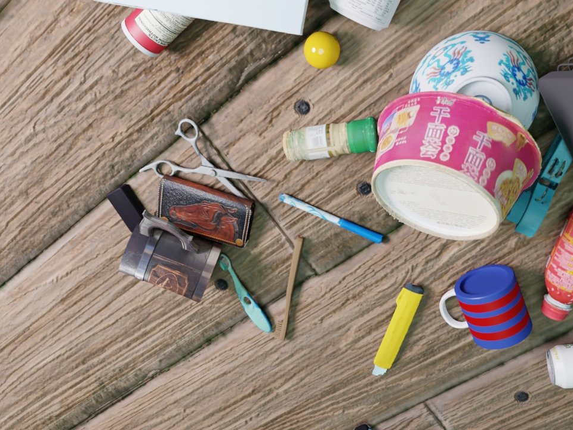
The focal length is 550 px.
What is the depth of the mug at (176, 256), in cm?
69.5
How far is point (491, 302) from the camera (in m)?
0.653
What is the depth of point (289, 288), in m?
0.740
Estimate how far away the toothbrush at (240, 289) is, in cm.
76.0
